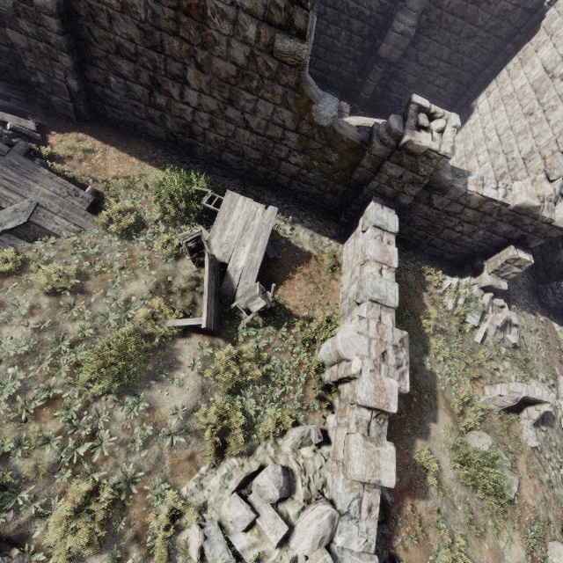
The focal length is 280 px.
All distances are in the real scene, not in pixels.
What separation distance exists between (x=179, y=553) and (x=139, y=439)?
5.88ft

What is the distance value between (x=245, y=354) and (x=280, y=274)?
100 inches

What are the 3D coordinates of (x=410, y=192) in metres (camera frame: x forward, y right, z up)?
(7.88, 3.61, 2.50)

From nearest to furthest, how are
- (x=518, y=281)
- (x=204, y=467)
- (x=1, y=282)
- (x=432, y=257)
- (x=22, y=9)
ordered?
1. (x=204, y=467)
2. (x=1, y=282)
3. (x=22, y=9)
4. (x=432, y=257)
5. (x=518, y=281)

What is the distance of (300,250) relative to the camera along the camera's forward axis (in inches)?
331

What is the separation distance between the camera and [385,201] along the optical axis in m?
8.14

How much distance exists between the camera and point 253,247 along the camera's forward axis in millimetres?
7074

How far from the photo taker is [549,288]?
36.8 feet

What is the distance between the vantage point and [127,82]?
7250 millimetres

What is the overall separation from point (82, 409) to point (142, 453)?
1.31 meters

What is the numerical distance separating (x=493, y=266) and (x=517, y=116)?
591 cm

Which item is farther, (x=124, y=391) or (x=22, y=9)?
(x=22, y=9)

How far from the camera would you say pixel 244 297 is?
253 inches

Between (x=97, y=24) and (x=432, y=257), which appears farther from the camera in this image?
(x=432, y=257)

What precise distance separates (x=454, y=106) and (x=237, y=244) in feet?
47.3

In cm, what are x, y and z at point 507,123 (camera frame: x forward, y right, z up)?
(1073, 860, 602)

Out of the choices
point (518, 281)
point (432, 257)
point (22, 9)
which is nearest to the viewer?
point (22, 9)

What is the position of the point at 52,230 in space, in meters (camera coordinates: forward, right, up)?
(6.18, -5.03, 1.13)

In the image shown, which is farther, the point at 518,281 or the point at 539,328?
the point at 518,281

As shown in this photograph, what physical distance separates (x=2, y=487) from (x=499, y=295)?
44.6 ft

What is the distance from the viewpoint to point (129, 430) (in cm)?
497

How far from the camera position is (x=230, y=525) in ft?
15.0

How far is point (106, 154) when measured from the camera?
7.81m
